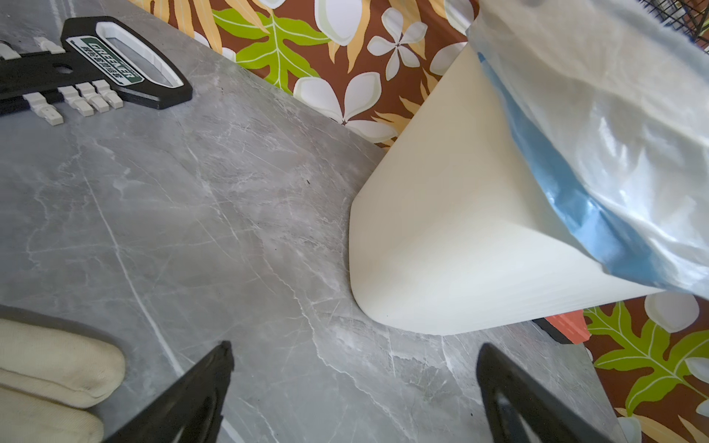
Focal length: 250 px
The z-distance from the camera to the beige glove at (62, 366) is 159 mm.
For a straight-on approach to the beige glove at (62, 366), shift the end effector 187 mm to the left and 64 mm down.
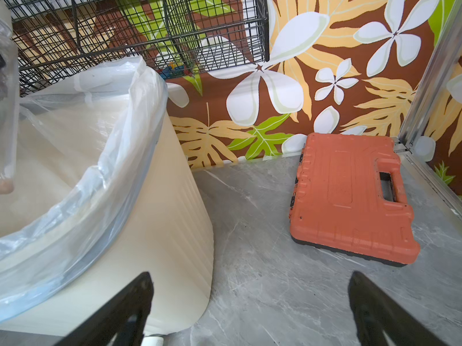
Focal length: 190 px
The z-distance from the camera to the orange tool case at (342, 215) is 334 mm.
